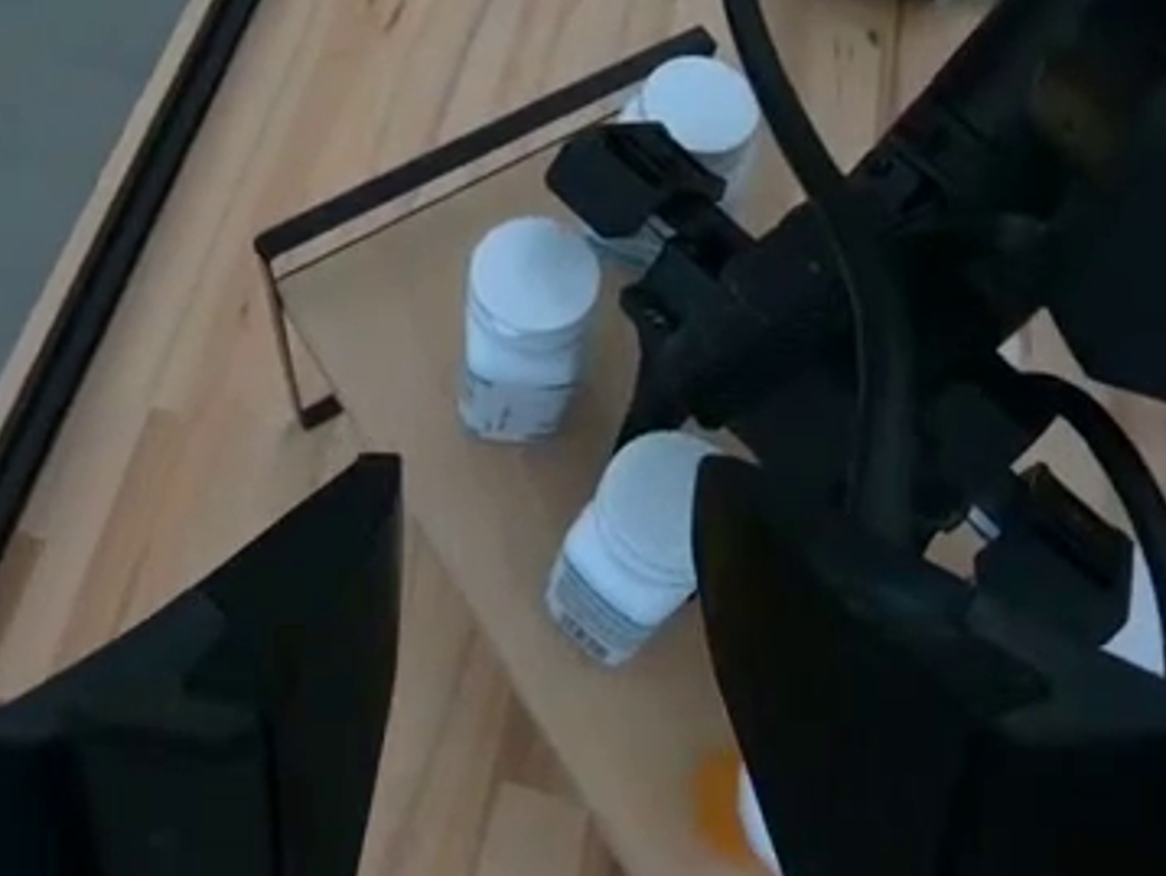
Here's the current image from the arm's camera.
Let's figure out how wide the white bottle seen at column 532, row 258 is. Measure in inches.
Around 1.4 in
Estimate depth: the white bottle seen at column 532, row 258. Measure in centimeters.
Around 31.5 cm
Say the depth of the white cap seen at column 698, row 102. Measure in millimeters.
Around 345 mm
